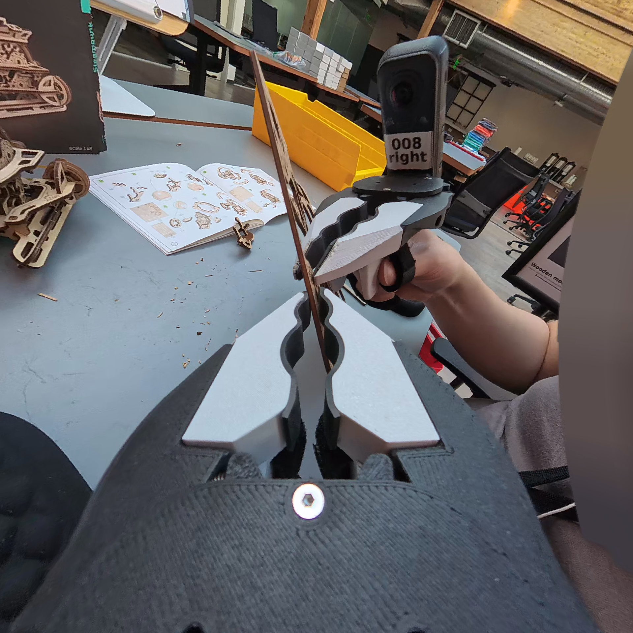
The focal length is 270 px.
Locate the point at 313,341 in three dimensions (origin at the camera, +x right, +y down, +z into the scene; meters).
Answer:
(-0.003, 0.025, 0.268)

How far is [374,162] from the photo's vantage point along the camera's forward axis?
70.7cm

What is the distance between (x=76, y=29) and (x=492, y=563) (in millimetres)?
463

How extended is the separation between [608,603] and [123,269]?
40.6cm

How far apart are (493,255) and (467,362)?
409.5cm

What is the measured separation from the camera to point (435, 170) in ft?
0.738

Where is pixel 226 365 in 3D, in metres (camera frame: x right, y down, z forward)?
(-0.029, 0.016, 0.086)

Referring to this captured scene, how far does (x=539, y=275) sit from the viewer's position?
0.665 meters

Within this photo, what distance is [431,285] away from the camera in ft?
0.796

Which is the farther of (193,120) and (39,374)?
(193,120)

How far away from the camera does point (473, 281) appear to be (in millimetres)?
273

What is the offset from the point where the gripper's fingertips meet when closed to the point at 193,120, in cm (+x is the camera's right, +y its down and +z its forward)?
(-25.3, -39.0, 39.5)

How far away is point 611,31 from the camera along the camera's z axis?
14.840 ft

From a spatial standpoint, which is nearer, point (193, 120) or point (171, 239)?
point (171, 239)

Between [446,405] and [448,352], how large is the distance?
0.553 meters

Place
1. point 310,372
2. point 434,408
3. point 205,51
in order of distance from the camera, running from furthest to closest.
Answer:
point 205,51, point 310,372, point 434,408

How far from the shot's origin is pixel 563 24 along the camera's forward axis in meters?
4.755

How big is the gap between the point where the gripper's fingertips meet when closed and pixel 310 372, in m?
0.111

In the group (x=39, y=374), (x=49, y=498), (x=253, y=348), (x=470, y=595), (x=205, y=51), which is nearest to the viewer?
(x=470, y=595)

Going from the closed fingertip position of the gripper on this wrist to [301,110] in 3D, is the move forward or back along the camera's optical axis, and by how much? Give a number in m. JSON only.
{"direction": "forward", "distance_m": 0.392}

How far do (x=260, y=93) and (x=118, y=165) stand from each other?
31.3 centimetres

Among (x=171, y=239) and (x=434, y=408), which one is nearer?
(x=434, y=408)

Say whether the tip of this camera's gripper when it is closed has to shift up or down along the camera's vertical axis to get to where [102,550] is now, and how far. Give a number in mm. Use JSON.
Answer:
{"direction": "down", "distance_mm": 56}

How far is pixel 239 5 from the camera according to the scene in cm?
391.6

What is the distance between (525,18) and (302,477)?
837.8 centimetres

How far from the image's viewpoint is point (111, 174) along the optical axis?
1.015 ft

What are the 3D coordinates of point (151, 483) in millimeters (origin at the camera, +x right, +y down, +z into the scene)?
(-35, 36, 56)
